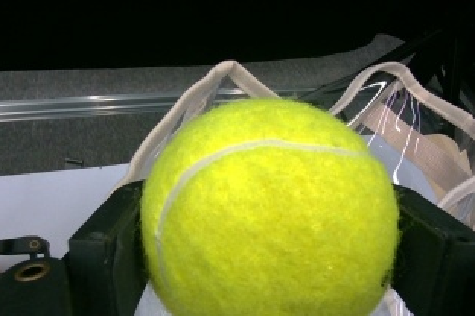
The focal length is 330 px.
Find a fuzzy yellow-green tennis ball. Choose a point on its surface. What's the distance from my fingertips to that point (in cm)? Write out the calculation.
Where the fingertips would meet: pixel (259, 207), depth ≈ 11.2 cm
Fuzzy yellow-green tennis ball: pixel (270, 228), depth ≈ 6.8 cm
Forward = object depth − fingertip depth = 6.8 − 11.2 = -4.4 cm
Right of the fingertips ≈ -0.1 cm
Down from the fingertips ≈ 0.1 cm
Distance = √(forward² + right² + down²) = √((-4.4)² + (-0.1)² + 0.1²) = 4.4 cm
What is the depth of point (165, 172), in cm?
7.7
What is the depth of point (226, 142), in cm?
7.3
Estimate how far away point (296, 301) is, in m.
0.070
